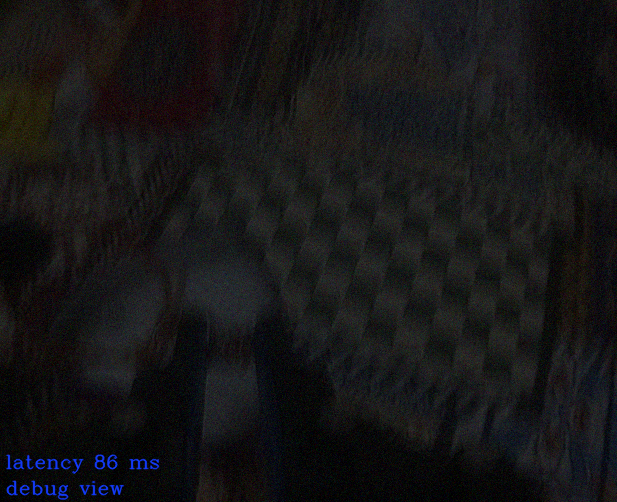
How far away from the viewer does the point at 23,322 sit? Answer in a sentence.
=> In camera coordinates, the point at 23,322 has a depth of 8.4 inches.
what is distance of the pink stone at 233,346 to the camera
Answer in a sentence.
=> The depth at the pink stone at 233,346 is 5.2 inches.
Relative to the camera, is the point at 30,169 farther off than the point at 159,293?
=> Yes
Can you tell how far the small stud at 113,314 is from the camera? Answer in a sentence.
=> From where the picture was taken, the small stud at 113,314 is about 7.3 inches away.
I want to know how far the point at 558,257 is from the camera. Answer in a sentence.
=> The range from the camera to the point at 558,257 is 9.2 inches.
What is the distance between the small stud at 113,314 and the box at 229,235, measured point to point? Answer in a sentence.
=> The distance separating the small stud at 113,314 and the box at 229,235 is roughly 2.4 inches.
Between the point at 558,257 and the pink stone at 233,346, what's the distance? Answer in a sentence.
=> The straight-line distance between the point at 558,257 and the pink stone at 233,346 is 7.6 inches.
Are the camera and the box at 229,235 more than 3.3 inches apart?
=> Yes
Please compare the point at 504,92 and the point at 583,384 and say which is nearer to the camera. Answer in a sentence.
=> Out of the point at 504,92 and the point at 583,384, closest to the camera is the point at 583,384.
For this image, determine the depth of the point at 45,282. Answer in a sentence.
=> The estimated depth of the point at 45,282 from the camera is 9.0 inches.
